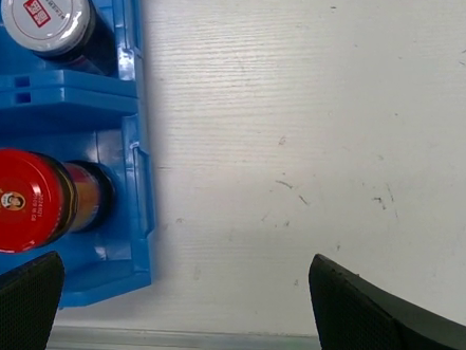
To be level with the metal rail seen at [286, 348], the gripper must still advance 69 millimeters.
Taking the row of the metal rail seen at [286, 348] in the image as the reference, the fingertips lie above it.
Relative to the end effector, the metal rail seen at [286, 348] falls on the right.
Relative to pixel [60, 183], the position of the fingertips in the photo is lower.
